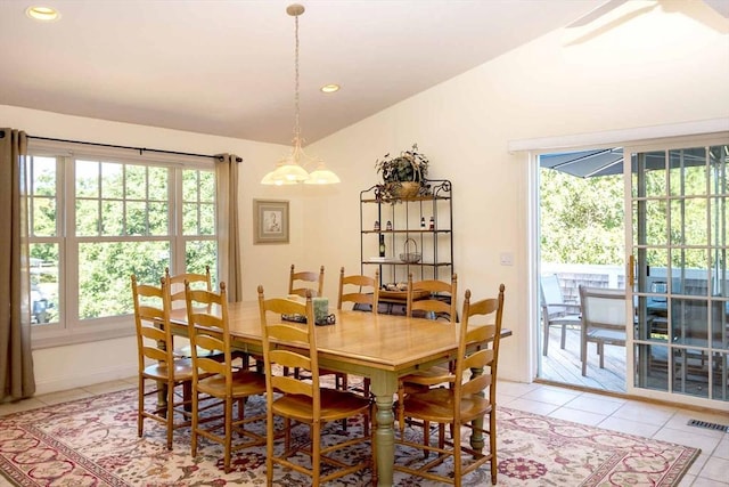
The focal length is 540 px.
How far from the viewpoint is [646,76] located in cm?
402

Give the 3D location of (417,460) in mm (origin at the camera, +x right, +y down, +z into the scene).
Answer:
(306, 1251, 3098)

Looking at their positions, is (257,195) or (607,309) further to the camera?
(257,195)

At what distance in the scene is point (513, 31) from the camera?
14.0 feet

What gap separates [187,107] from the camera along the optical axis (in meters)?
4.80

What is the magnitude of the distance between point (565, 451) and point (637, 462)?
0.38 metres

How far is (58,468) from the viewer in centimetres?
301

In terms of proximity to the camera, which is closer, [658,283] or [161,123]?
[658,283]

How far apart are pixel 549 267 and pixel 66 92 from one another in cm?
657

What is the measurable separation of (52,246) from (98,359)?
3.51ft

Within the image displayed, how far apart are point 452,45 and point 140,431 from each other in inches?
144

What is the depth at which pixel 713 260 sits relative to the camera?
3.85 m

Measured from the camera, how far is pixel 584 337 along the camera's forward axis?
4922mm

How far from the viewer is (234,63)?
161 inches

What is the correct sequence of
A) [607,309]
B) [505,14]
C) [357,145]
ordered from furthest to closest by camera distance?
[357,145] → [607,309] → [505,14]

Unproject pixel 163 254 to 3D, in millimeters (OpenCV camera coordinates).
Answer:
(-1985, 112, 5289)

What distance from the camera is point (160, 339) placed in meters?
3.35

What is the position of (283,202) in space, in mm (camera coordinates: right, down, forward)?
(-952, -479, 6262)

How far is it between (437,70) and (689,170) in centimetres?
220

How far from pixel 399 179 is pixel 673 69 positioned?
235cm

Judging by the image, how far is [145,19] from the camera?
3.34 m

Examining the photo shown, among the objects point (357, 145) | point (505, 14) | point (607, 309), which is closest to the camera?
point (505, 14)
